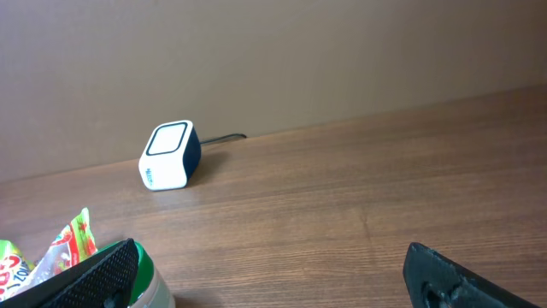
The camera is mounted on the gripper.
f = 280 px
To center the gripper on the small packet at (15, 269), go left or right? Left.
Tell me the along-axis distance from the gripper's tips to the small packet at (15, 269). 0.166 metres.
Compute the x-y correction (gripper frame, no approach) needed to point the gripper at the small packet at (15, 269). 0.303 metres left, 0.189 metres down.
